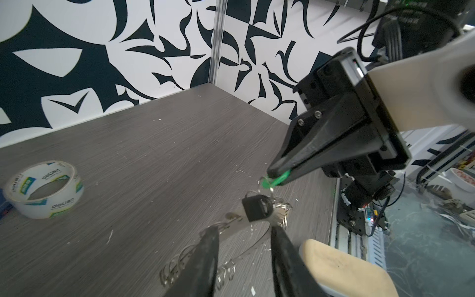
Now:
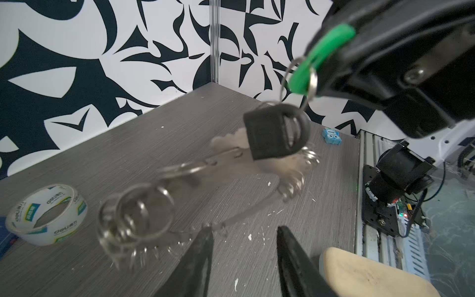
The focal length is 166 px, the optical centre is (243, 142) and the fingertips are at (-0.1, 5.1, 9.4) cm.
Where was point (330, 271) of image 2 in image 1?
[308, 257]
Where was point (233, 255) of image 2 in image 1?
[224, 241]
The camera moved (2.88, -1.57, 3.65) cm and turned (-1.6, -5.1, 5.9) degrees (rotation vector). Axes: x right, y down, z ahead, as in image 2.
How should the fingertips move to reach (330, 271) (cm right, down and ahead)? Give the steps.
Same point in image 1: (308, 257)
Lens distortion: small
Corrected for the turn = (308, 257) rotated by (1.6, 5.1, -5.9) degrees = (336, 247)
Parallax in y = 247 - 271 = -24 px
Pixels from centre = 247 - 142 = 105 px
Depth = (focal length * move down - pixels from centre * move ahead) / parallax = (166 * (-1.57) - 105 * 3.65) / (-24) = (-260.62 - 383.25) / (-24) = -643.87 / (-24) = 26.8 cm
Right of the camera: about 14.0 cm
Down from the camera: about 19.6 cm
Offset = (right, down, depth) - fingertips = (14.0, 19.6, 26.8) - (-0.1, 5.1, 9.4) = (14.1, 14.5, 17.4) cm
Would the fingertips close on that exact spot? no
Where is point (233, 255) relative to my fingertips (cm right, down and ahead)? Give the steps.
Same point in image 1: (224, 241)
Lens distortion: small
Corrected for the turn = (224, 241) rotated by (1.6, 5.1, -5.9) degrees = (249, 235)
Parallax in y = 235 - 255 = -20 px
Pixels from centre = 235 - 142 = 93 px
Depth = (focal length * move down - pixels from centre * move ahead) / parallax = (166 * (-1.57) - 93 * 3.65) / (-20) = (-260.62 - 339.45) / (-20) = -600.07 / (-20) = 30.0 cm
Right of the camera: about -1.7 cm
Down from the camera: about 19.2 cm
Offset = (right, down, depth) - fingertips = (-1.7, 19.2, 30.0) - (-0.1, 5.1, 9.4) = (-1.6, 14.1, 20.6) cm
Would the fingertips close on that exact spot? no
